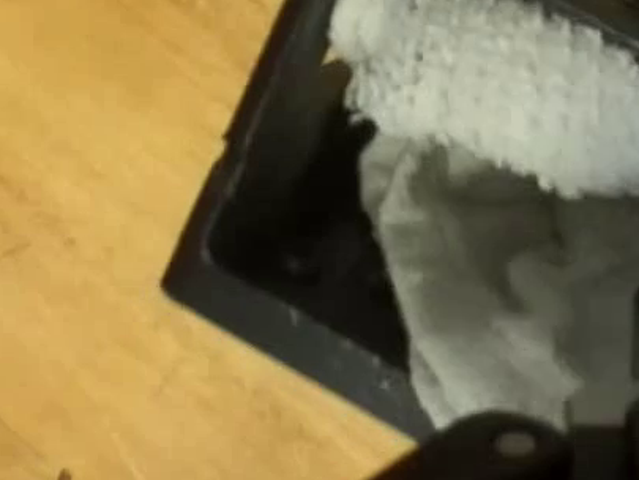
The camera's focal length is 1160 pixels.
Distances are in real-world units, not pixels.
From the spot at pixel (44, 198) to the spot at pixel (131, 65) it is 5 centimetres.
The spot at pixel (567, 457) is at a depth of 12 centimetres.
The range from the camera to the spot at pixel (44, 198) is 37 centimetres.
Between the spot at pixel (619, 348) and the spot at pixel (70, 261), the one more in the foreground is the spot at pixel (619, 348).
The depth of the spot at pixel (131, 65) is 35 centimetres.
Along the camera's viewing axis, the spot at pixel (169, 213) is 36 centimetres out.
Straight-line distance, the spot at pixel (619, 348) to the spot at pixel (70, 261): 24 centimetres.
